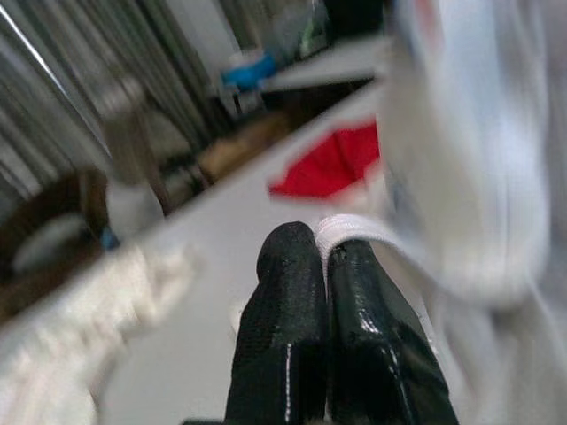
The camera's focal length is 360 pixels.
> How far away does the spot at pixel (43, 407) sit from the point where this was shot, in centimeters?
33.7 cm
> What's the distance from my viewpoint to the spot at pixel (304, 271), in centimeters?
6.9 cm
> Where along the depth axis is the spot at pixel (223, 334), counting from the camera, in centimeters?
34.0 cm
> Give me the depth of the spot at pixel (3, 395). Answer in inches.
15.1 in
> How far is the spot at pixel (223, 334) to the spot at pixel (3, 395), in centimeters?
25.8 cm
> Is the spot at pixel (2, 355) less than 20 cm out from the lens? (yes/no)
no
